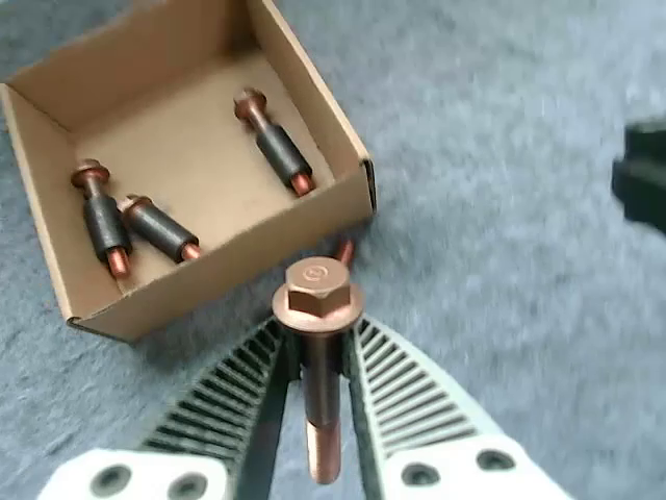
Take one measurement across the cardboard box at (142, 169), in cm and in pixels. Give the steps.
True size ≈ 15.1 cm
Opposite edges: (36, 225), (320, 78)
Apparent size = √((320 − 36)² + (225 − 78)²) = 320 px
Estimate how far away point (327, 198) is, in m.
0.217
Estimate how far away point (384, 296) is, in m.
0.241
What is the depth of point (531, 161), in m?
0.255
